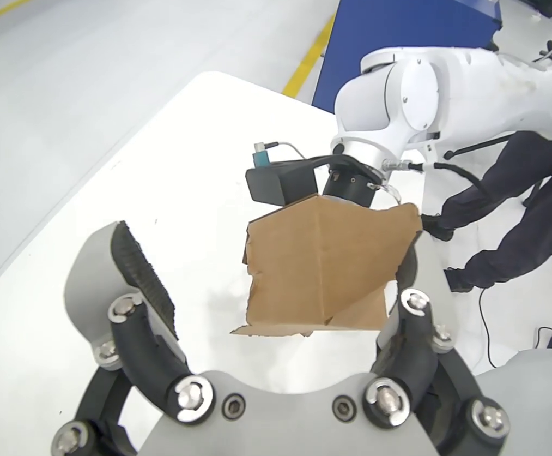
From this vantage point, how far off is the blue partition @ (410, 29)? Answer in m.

Approx. 1.010 m

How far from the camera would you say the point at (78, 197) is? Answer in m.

Approx. 0.439 m

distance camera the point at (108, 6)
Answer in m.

Approx. 1.980 m

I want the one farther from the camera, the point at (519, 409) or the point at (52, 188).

The point at (52, 188)

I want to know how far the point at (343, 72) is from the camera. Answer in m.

Approx. 1.282 m

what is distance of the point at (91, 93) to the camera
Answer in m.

Approx. 1.497 m

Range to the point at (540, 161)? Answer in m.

Approx. 0.718 m

